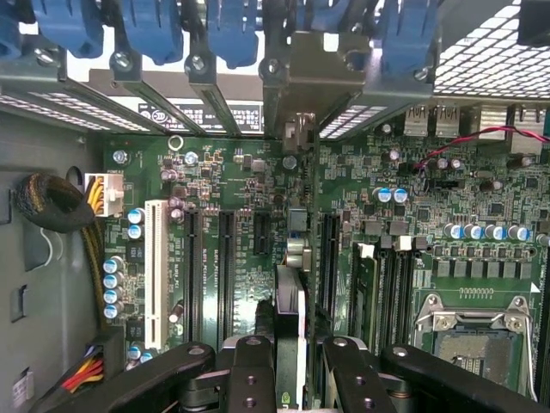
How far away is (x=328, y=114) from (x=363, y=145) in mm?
80

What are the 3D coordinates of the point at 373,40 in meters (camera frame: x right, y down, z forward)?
(0.026, -0.045, 0.088)

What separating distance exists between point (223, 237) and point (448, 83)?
140mm

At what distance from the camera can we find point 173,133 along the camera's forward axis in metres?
0.195

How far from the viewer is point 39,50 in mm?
88

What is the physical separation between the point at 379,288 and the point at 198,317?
11.2 centimetres

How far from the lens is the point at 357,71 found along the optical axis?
92mm

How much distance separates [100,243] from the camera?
0.654 ft

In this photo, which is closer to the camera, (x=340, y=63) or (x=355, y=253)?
(x=340, y=63)

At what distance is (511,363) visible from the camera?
8.43 inches

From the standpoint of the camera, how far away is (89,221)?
6.32 inches

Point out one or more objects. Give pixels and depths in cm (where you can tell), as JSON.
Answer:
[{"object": "green motherboard", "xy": [240, 181], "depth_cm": 20.2}, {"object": "gpu", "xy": [291, 297]}]

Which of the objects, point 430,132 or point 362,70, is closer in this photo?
point 362,70

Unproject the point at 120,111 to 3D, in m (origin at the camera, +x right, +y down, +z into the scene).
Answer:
(-0.062, -0.040, 0.135)

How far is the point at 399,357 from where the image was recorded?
9.9 cm

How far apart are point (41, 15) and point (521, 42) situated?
0.111m

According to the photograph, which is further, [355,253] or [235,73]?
[355,253]

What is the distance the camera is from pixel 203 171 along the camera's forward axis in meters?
0.201
